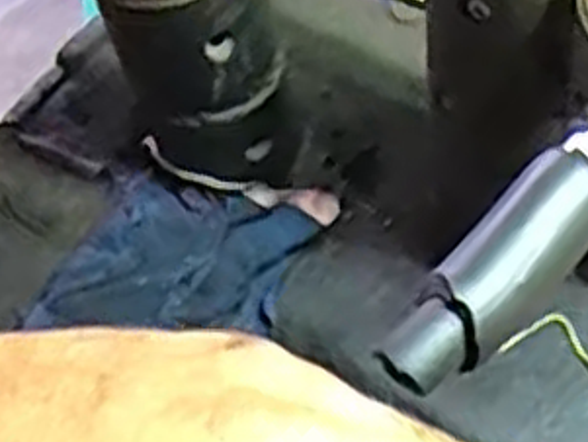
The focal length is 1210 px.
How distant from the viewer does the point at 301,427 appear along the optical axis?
19.4 cm

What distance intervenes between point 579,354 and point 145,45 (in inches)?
10.51

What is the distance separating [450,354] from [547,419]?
0.825 ft

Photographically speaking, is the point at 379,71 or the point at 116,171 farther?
the point at 379,71

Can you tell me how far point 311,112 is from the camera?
70.4 centimetres

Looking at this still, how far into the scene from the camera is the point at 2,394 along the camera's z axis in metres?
0.204

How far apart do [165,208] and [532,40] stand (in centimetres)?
25.3

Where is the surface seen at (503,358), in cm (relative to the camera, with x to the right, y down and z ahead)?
(10.5, 6.9, 60.8)

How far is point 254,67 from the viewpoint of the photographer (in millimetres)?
596

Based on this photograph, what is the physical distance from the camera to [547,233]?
1.202ft

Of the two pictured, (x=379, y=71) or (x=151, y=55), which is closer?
(x=151, y=55)

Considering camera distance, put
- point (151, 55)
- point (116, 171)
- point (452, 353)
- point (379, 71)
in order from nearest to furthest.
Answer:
1. point (452, 353)
2. point (151, 55)
3. point (116, 171)
4. point (379, 71)

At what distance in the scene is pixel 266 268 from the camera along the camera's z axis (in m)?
0.643

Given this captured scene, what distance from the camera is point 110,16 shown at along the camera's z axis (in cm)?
59.3

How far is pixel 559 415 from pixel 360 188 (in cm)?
17.0

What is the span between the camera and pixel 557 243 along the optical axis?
367mm

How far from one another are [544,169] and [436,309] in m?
0.058

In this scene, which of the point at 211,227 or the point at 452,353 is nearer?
the point at 452,353

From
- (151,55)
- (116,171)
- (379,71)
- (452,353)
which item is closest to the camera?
(452,353)

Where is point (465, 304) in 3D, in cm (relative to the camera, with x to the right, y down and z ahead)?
(5.0, 2.4, 35.1)

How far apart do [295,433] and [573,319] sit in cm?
44.6

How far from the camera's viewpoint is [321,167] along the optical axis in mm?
683

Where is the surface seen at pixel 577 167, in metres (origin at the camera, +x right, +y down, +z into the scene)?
(0.088, -0.017, 0.372)
